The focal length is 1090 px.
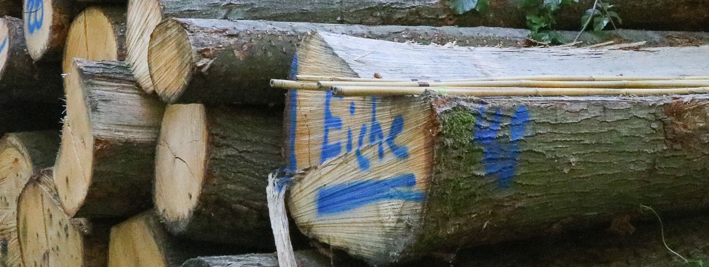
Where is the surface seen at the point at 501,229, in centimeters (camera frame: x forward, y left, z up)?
(266, -36, -24)

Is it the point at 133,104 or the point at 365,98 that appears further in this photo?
the point at 133,104

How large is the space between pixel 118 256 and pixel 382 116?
4.88 feet

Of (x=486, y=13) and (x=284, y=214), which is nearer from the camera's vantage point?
(x=284, y=214)

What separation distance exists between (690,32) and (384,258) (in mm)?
2161

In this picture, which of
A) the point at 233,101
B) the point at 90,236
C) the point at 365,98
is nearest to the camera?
the point at 365,98

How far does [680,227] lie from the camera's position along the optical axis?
3.19m

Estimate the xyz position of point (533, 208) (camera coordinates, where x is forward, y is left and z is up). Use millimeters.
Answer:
(2630, -437, -184)

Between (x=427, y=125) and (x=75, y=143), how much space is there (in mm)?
1499

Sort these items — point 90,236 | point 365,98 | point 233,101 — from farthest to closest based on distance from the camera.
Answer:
point 90,236 → point 233,101 → point 365,98

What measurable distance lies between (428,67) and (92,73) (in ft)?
3.65

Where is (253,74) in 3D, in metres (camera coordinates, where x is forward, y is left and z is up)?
(3.06, 0.27, 0.16)

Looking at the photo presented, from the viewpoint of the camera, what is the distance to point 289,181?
116 inches

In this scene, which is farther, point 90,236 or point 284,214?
point 90,236

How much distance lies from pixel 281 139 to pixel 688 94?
115 cm

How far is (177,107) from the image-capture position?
3269 millimetres

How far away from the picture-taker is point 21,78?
13.3 ft

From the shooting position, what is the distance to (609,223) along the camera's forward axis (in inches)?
117

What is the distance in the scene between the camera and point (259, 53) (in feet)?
10.1

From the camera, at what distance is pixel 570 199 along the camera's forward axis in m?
2.67

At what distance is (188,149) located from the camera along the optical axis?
3171mm

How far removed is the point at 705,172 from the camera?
2883 mm

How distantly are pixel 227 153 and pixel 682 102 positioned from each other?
1.25 metres
